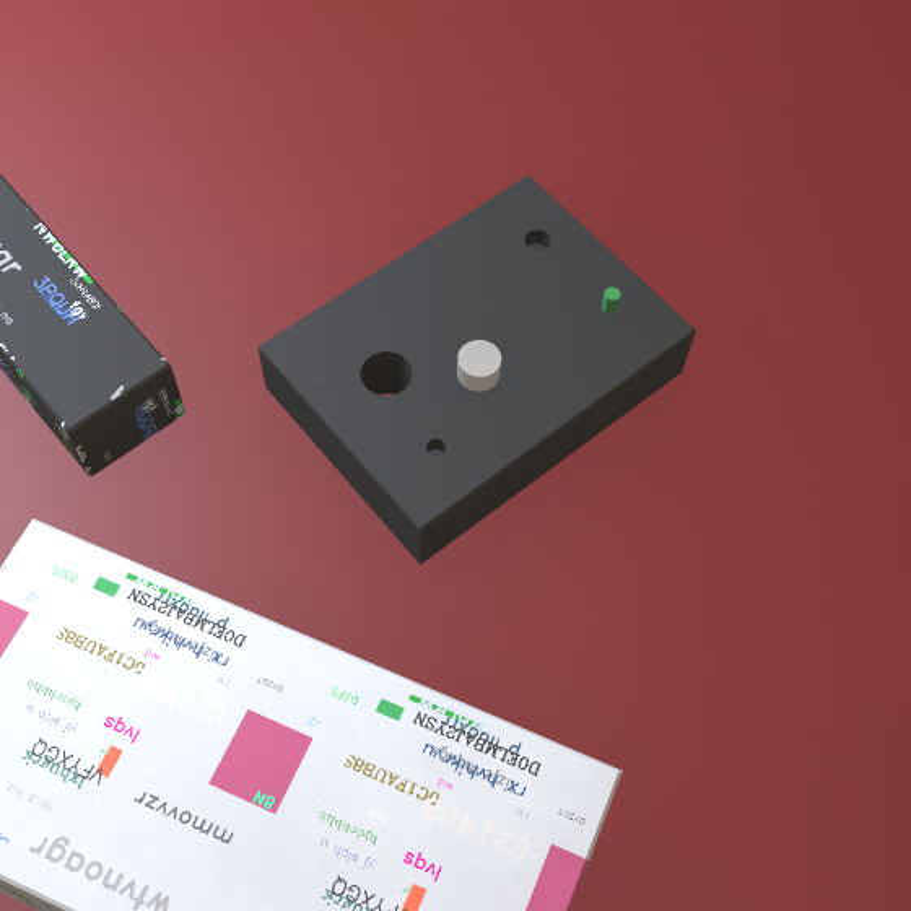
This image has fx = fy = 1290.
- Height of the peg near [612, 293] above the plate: 0.7 cm
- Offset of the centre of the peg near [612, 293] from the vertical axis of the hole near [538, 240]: 3.1 cm
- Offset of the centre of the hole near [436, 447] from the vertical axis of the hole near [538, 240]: 7.5 cm
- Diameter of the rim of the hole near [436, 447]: 0.5 cm
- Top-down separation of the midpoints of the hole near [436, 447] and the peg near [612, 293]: 6.7 cm
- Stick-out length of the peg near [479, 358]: 0.7 cm
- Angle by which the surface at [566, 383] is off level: 0 deg
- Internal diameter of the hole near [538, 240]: 0.8 cm
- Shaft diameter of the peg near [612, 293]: 0.4 cm
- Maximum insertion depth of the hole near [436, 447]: 0.6 cm
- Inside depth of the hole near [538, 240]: 0.6 cm
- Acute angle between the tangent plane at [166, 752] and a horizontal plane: 0 deg
